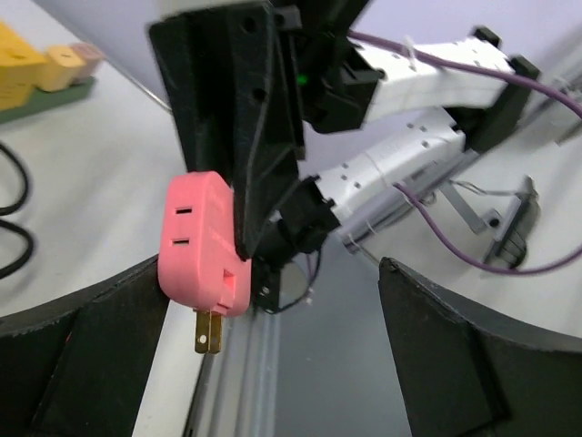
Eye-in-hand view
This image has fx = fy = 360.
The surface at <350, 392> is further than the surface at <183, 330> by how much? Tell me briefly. About 14.3 centimetres.
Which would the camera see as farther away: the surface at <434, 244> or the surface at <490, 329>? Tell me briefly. The surface at <434, 244> sits farther back.
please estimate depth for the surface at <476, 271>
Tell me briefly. About 104.5 centimetres from the camera.
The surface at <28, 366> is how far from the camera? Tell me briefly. It's about 6.7 centimetres away.
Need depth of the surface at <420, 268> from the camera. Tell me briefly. Close to 104.1 centimetres.
